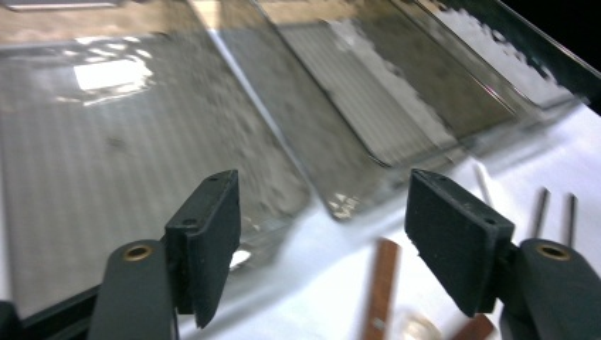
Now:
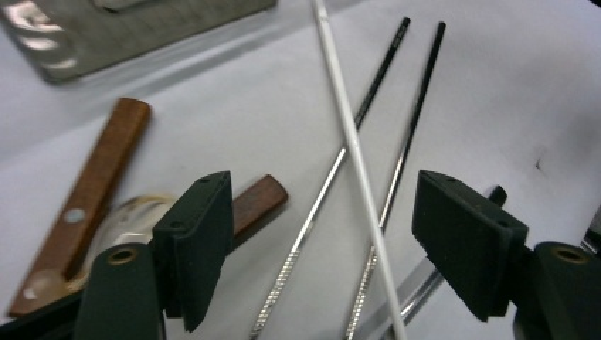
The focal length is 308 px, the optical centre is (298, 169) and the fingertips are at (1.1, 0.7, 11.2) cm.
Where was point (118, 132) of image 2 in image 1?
[386, 265]
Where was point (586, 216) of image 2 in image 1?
out of view
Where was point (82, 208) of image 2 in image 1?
[380, 318]
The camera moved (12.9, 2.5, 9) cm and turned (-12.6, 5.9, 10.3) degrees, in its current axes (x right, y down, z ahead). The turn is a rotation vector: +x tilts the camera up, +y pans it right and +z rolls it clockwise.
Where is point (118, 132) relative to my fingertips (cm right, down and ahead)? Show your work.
In image 1: (386, 265)
Lens distortion: small
Corrected for the turn = (386, 265) rotated by (12.6, -5.9, -10.3) degrees = (359, 180)
Disparity in x = 359 - 118 = 241 px
Pixels from centre = 359 - 298 = 61 px
Depth = (focal length · move right - pixels from centre · move ahead) / disparity = (308 · 12.9 - 61 · 9) / 241 = (3973.2 - 549) / 241 = 3424.2 / 241 = 14.2 cm
Right of the camera = (x - centre x) · depth / focal length = (118 - 298) · 14.2 / 308 = -8.3 cm
Down from the camera = (y - centre y) · depth / focal length = (132 - 169) · 14.2 / 308 = -1.7 cm
From the fingertips = (right, down, depth) - fingertips = (-8.3, -1.7, 14.2) - (1.1, 0.7, 11.2) = (-9.4, -2.4, 3.0) cm
Would the fingertips close on that exact spot? no
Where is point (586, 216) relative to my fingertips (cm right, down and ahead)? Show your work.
In image 1: out of view, so can't triangulate
Estimated depth ≈ 19.6 cm
Right of the camera ≈ 18.5 cm
Down from the camera ≈ 3.0 cm
From the fingertips = (right, down, depth) - fingertips = (18.5, 3.0, 19.6) - (1.1, 0.7, 11.2) = (17.4, 2.3, 8.4) cm
Would the fingertips close on that exact spot? no
